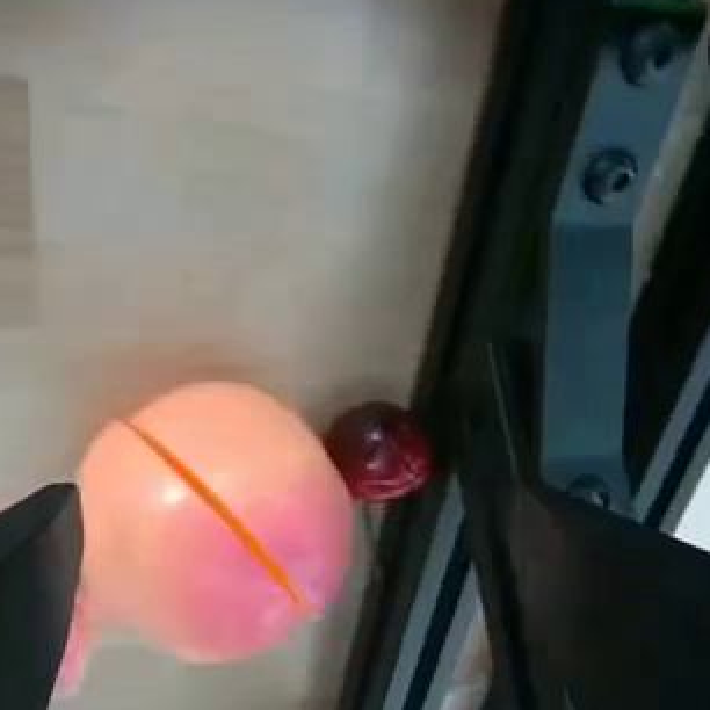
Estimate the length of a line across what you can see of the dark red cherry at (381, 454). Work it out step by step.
Physical span ≈ 2.2 cm
Opposite edges: (355, 407), (405, 496)
Apparent span = √((405 − 355)² + (496 − 407)²) = 102 px
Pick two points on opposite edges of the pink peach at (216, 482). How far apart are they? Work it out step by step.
Physical span ≈ 5.2 cm
Opposite edges: (212, 381), (223, 659)
Apparent span = √((223 − 212)² + (659 − 381)²) = 278 px
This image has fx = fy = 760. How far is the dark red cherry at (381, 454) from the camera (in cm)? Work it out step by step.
Depth = focal length × physical span ÷ apparent span = 760 × 2.2 ÷ 102 = 16.4 cm
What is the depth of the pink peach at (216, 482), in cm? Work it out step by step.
Depth = focal length × physical span ÷ apparent span = 760 × 5.2 ÷ 278 = 14.2 cm
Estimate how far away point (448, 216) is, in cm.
15.1
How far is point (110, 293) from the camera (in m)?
0.141
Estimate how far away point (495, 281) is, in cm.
14.0
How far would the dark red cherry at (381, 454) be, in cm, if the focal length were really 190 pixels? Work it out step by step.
Depth = focal length × physical span ÷ apparent span = 190 × 2.2 ÷ 102 = 4.1 cm
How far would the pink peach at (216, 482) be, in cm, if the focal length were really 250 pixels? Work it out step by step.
Depth = focal length × physical span ÷ apparent span = 250 × 5.2 ÷ 278 = 4.7 cm
